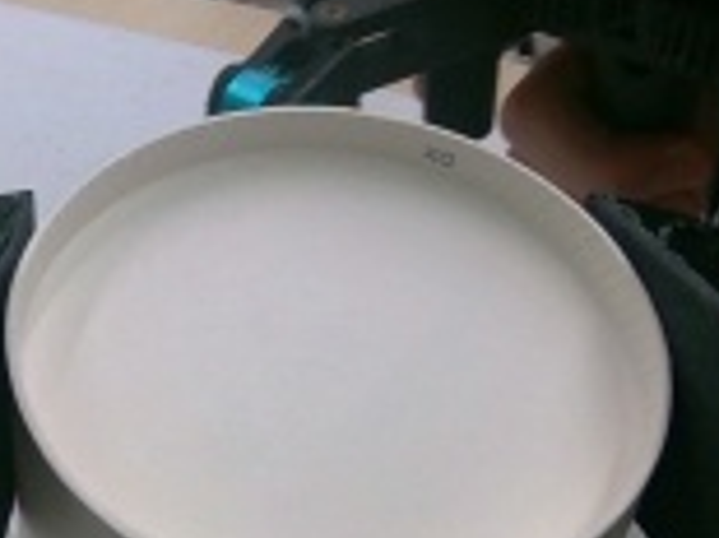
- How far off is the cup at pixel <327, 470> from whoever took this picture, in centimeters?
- approximately 8.3 centimeters
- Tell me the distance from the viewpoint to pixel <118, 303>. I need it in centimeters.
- approximately 9.1 centimeters
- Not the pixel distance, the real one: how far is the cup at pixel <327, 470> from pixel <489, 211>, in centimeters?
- approximately 3.5 centimeters
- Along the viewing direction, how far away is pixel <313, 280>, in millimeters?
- approximately 96 millimeters
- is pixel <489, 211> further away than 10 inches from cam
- nope
